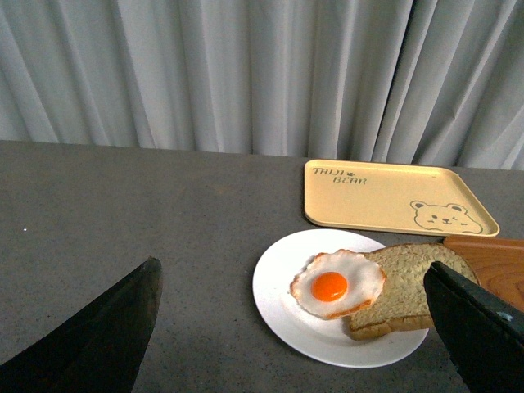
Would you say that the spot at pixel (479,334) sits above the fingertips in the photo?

No.

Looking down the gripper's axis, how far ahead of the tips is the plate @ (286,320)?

The plate @ (286,320): 162 millimeters.

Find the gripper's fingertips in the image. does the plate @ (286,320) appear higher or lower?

The plate @ (286,320) is lower in the image.

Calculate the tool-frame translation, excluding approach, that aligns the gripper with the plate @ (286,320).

It's 19 millimeters to the right and 217 millimeters down.

